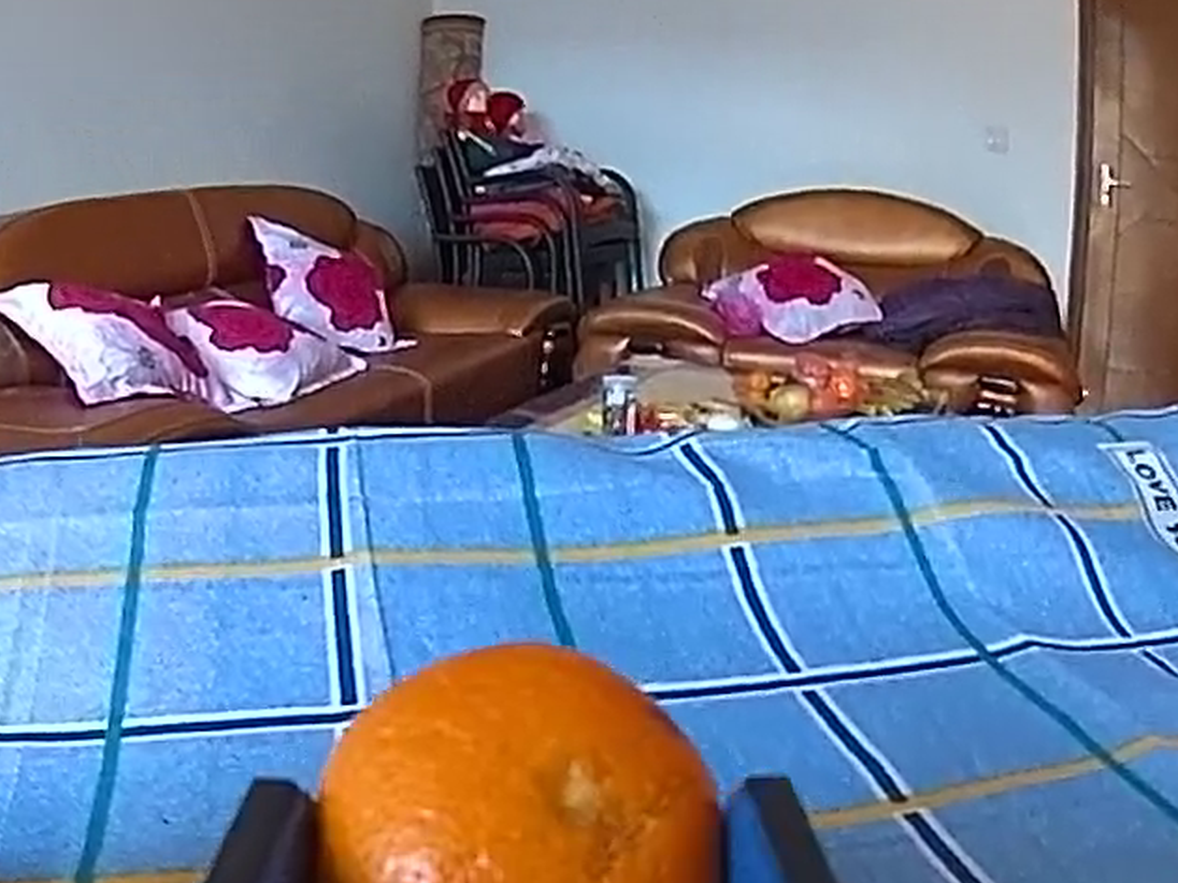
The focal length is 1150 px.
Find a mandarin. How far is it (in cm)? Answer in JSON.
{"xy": [515, 872], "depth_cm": 10.5}
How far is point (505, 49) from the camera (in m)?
4.438
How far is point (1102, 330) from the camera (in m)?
3.882
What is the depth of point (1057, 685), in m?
0.379
